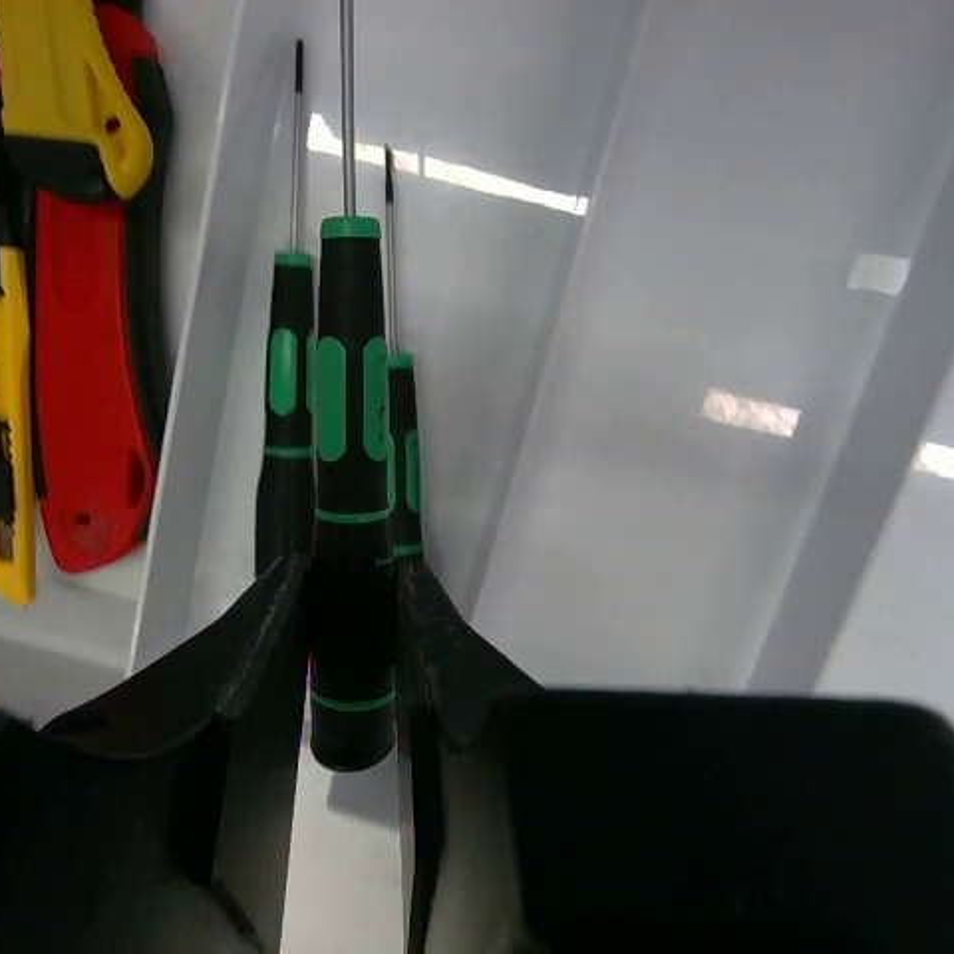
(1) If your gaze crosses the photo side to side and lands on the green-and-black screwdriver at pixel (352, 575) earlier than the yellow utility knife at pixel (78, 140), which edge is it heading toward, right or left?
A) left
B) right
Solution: A
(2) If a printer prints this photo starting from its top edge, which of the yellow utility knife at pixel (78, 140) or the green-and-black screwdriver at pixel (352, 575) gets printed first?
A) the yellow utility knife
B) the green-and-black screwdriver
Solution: A
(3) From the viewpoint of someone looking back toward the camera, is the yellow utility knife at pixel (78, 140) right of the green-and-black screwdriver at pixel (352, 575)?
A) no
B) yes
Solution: B
